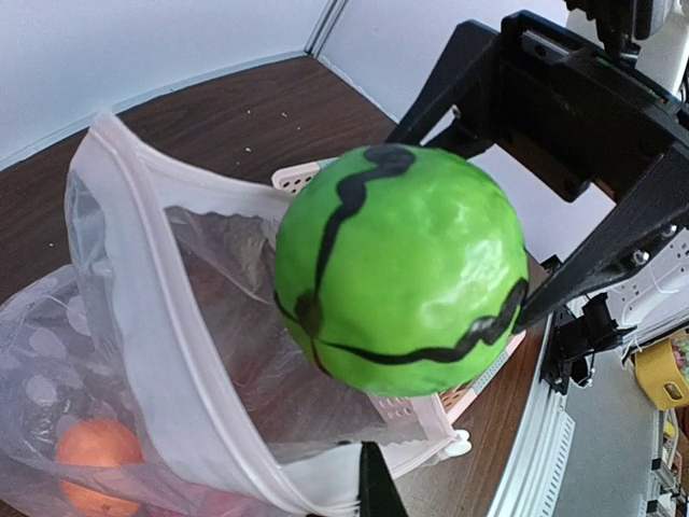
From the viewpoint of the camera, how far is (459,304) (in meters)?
0.083

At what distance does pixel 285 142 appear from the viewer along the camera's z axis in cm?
50.0

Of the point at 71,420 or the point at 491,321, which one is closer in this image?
the point at 491,321

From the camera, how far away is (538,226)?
690mm

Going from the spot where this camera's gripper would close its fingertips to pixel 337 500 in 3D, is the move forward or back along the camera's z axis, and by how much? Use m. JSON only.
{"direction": "back", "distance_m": 0.028}

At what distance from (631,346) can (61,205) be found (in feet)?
3.553

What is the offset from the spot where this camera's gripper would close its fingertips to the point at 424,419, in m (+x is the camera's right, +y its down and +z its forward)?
(0.035, 0.024, 0.080)

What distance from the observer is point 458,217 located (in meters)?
0.083

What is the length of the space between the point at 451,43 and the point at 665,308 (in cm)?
85.0

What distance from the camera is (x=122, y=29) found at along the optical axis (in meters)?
0.317

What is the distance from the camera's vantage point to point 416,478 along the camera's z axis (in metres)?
0.341

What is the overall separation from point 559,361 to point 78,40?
832 millimetres

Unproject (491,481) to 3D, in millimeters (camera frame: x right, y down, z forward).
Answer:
(173, 266, 380)

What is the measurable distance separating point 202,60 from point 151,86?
100mm

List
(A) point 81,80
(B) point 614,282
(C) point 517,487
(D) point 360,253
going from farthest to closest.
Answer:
(C) point 517,487 > (A) point 81,80 > (B) point 614,282 > (D) point 360,253

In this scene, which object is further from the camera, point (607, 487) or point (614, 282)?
point (607, 487)

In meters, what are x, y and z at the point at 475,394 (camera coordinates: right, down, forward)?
(0.120, 0.123, 0.331)

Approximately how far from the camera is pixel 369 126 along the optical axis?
2.042 feet

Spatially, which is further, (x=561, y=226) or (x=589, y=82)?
(x=561, y=226)

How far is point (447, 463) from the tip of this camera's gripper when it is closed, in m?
0.340

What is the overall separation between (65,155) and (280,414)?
38.8 cm

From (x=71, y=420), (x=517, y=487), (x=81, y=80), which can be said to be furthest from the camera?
(x=517, y=487)

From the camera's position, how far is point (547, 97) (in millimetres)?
119

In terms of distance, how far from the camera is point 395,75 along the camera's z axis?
0.662 metres

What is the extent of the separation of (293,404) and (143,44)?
48.5cm

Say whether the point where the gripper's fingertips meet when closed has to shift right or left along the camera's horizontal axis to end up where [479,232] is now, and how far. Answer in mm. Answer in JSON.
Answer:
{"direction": "right", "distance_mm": 29}

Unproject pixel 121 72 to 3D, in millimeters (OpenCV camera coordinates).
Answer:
(-314, -266, 370)
